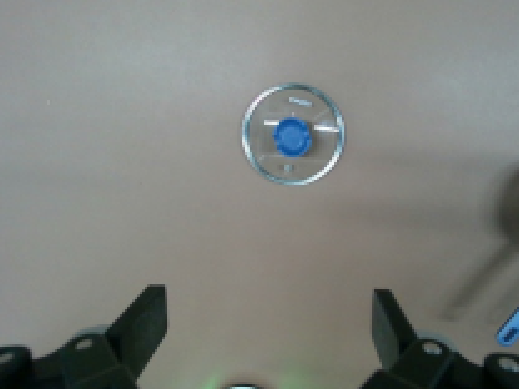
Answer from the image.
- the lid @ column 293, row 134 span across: 17 centimeters
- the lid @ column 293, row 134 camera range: 54 centimeters
